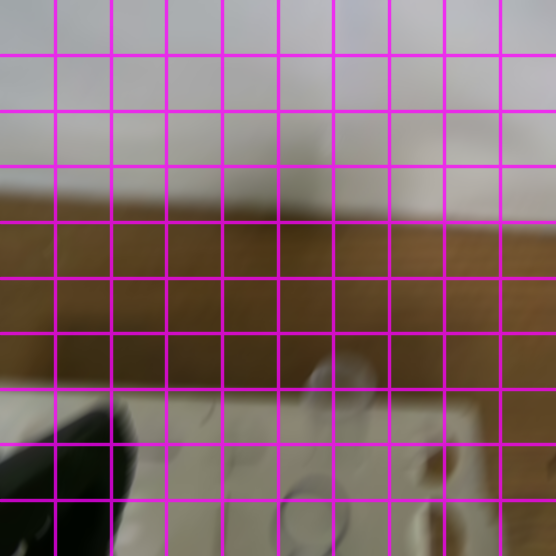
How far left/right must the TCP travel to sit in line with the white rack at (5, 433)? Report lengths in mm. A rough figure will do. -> 103 millimeters to the left.
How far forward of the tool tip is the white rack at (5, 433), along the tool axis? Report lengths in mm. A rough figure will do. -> 37 millimeters.
